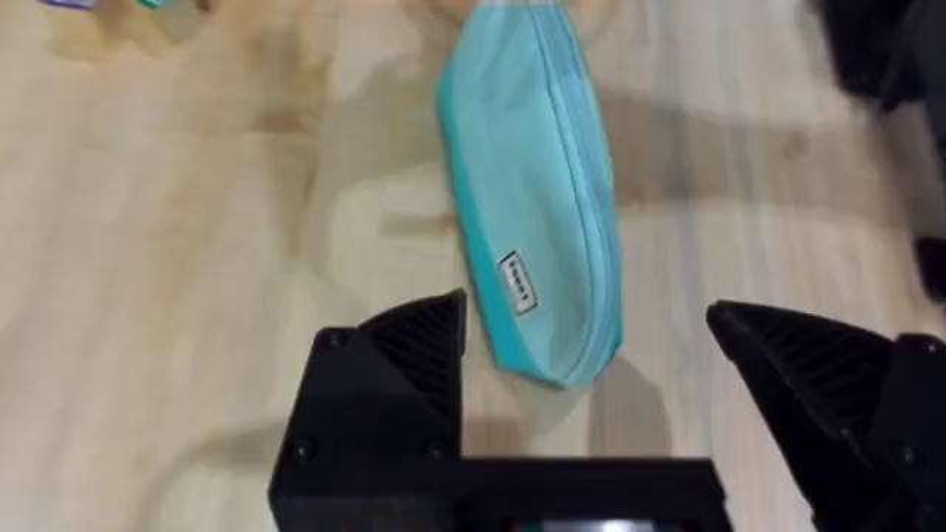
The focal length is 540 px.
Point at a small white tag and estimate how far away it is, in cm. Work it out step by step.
Position in the image: (513, 272)
Opposite edges: (507, 256), (528, 310)
Size in pixels = sqrt((528 - 507)^2 + (310 - 256)^2) = 58 px
Physical size ≈ 3.0 cm
Depth = focal length * physical size / size in pixels = 540 * 3.0 / 58 = 27.9 cm
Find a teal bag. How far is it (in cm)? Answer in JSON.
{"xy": [518, 105], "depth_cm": 26.8}
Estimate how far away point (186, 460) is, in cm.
27.0
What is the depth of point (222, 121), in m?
0.334
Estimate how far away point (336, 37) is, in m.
0.369
